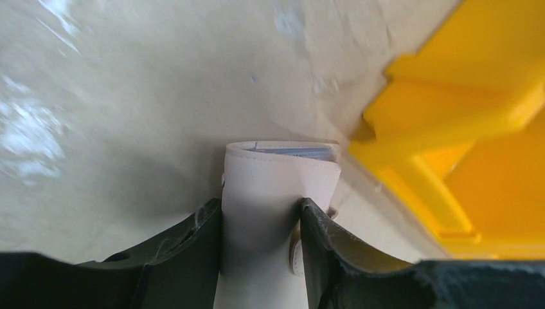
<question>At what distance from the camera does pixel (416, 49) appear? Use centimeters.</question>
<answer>Its depth is about 16.3 centimeters.</answer>
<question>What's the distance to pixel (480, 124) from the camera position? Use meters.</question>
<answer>Estimated at 0.106 meters.</answer>
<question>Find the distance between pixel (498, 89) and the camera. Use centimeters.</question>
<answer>Roughly 10.9 centimeters.</answer>
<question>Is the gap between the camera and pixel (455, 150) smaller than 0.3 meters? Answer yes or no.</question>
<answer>yes</answer>
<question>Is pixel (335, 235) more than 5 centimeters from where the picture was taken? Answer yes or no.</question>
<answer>yes</answer>
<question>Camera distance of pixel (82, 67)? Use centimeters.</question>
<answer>Depth: 10.8 centimeters.</answer>
